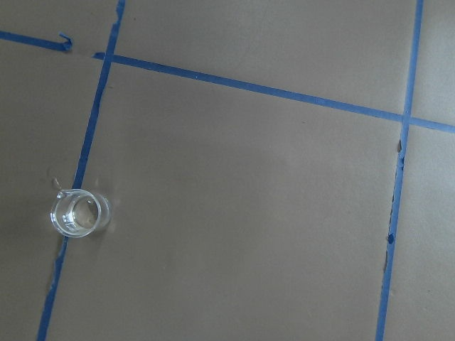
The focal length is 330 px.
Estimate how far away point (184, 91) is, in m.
0.421
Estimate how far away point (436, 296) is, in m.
0.427
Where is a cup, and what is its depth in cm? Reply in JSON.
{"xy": [81, 212], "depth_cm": 39.0}
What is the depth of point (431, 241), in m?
0.434
